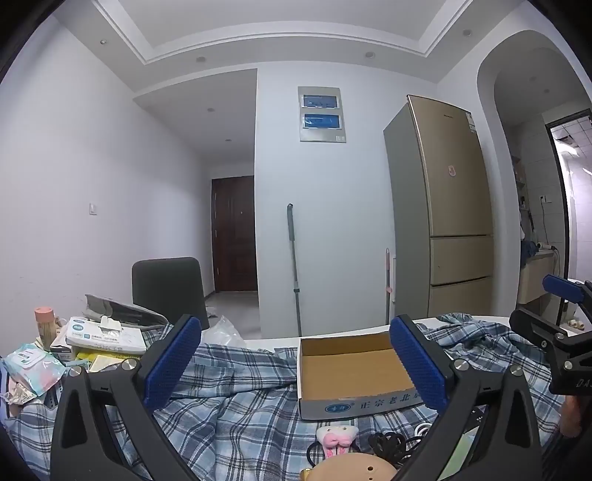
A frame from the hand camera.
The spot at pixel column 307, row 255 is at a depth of 1.49 metres.
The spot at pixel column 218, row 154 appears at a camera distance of 3.56 metres.
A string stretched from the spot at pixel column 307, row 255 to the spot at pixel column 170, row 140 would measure 2.40 metres.
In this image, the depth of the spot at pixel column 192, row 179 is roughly 3.19 metres.
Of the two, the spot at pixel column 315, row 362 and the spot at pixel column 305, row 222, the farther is the spot at pixel column 305, row 222.
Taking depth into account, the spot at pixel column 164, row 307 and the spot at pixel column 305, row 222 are 0.99 metres apart.
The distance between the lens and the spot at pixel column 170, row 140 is 2.37 metres.
